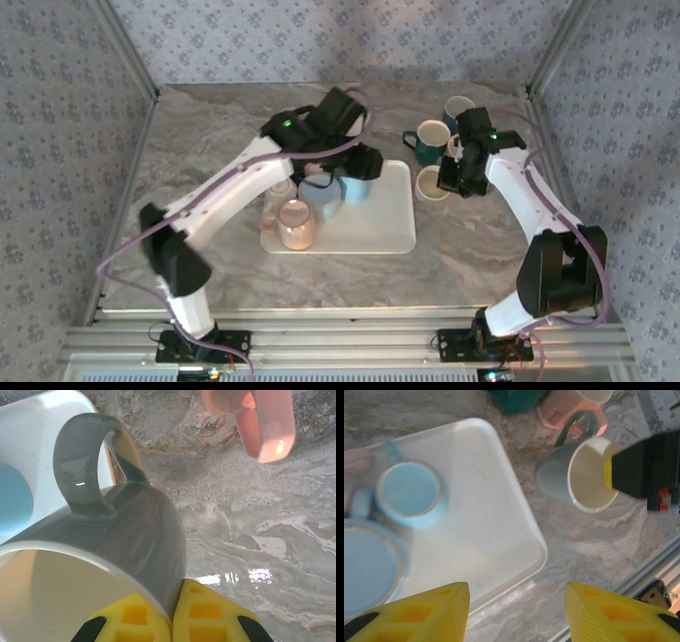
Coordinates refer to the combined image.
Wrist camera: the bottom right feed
Is the pointing axis of your fingers within 3 cm of the mug seen at column 575, row 477? Return a boolean.
Answer:
False
If the gripper moves 50 cm in the direction it points, is it still short of the mug seen at column 575, row 477, or not? Return a boolean.
Answer:
False
